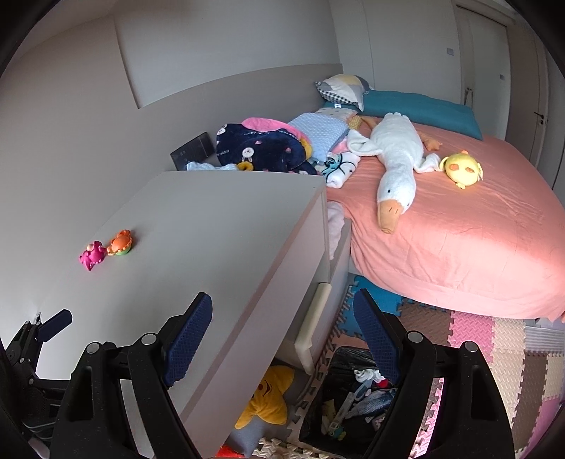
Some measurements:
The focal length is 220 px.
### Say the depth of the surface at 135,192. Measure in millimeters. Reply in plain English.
504 millimetres from the camera.

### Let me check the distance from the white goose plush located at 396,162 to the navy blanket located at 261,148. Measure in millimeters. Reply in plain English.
Best guess: 519 millimetres.

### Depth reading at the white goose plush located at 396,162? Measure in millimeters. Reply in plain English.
Approximately 723 millimetres.

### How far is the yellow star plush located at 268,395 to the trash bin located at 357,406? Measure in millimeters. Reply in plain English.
Estimated: 334 millimetres.

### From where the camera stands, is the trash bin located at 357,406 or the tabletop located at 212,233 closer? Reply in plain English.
The tabletop, I think.

